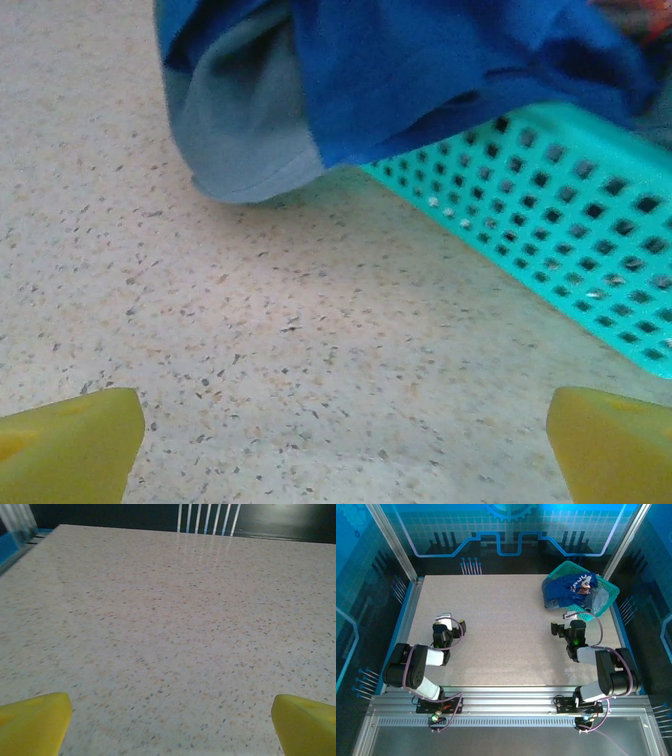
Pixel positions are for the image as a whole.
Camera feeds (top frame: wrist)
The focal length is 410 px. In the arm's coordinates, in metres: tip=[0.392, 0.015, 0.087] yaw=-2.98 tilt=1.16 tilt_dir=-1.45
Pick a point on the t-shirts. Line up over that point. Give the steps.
T-shirts: at (441, 74)
Going straight down, the gripper lands at: (326, 481)
Offset right in the picture ≈ 0.025 m
Offset up in the picture ≈ 0.081 m
Picture right, in the arm's axes = (cos(yaw), sin(yaw)) = (cos(-2.98), sin(-2.98)) = (-0.987, -0.161)
Picture up, in the arm's axes = (-sin(yaw), cos(yaw)) = (0.161, -0.987)
Move = offset right * picture right + offset up * picture up = 0.025 * (-0.987, -0.161) + 0.081 * (0.161, -0.987) = (-0.012, -0.084) m
Target = tip + move = (0.392, 0.015) + (-0.012, -0.084) = (0.380, -0.069) m
Length of the move = sqrt((-0.012)^2 + (-0.084)^2) = 0.085 m
Lined up already (within 0.02 m)? 0.085 >= 0.02, so no
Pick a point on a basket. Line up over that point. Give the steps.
Basket: at (567, 200)
Going straight down, the gripper lands at: (326, 481)
Offset right in the picture ≈ 0.084 m
Offset up in the picture ≈ 0.080 m
Picture right, in the arm's axes = (cos(yaw), sin(yaw)) = (cos(-2.98), sin(-2.98)) = (-0.987, -0.161)
Picture up, in the arm's axes = (-sin(yaw), cos(yaw)) = (0.161, -0.987)
Move = offset right * picture right + offset up * picture up = 0.084 * (-0.987, -0.161) + 0.080 * (0.161, -0.987) = (-0.070, -0.092) m
Target = tip + move = (0.392, 0.015) + (-0.070, -0.092) = (0.322, -0.077) m
Length of the move = sqrt((-0.070)^2 + (-0.092)^2) = 0.116 m
Lined up already (within 0.02 m)? 0.116 >= 0.02, so no
